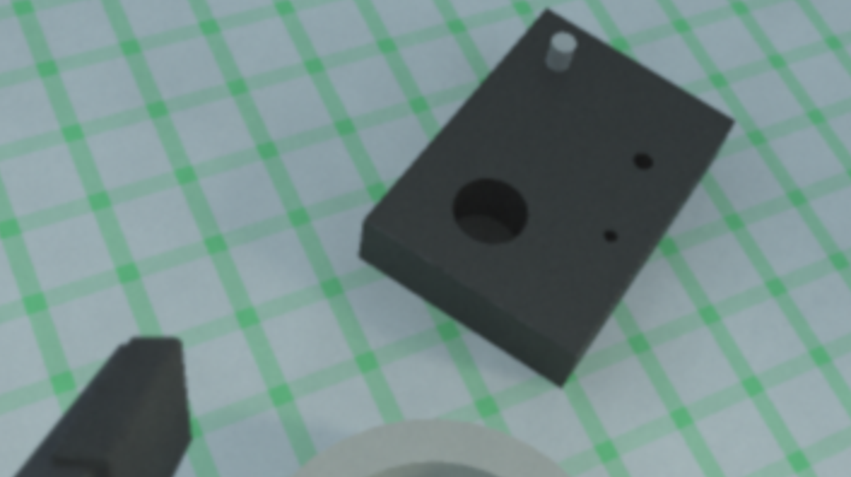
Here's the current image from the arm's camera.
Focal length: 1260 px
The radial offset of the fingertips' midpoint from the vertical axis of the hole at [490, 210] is 5 in.
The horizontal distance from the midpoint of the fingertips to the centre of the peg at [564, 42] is 8 in.
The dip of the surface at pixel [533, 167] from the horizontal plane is 0°.
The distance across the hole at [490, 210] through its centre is 1 in.
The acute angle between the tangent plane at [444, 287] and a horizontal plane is 89°.
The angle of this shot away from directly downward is 31°.
